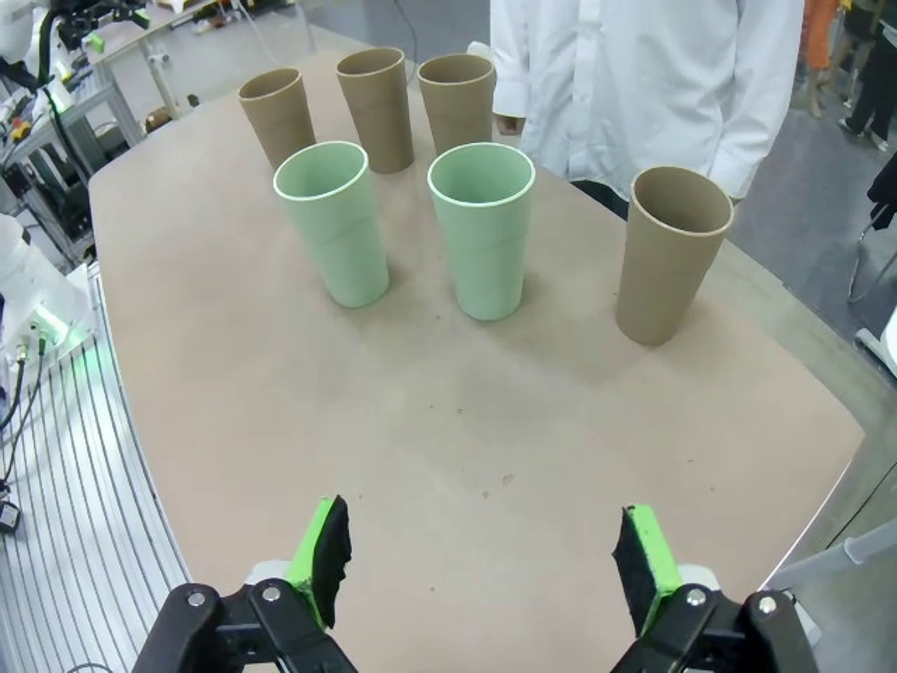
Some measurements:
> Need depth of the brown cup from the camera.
36 centimeters.
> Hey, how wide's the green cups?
7 centimeters.
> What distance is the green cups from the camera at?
43 centimeters.
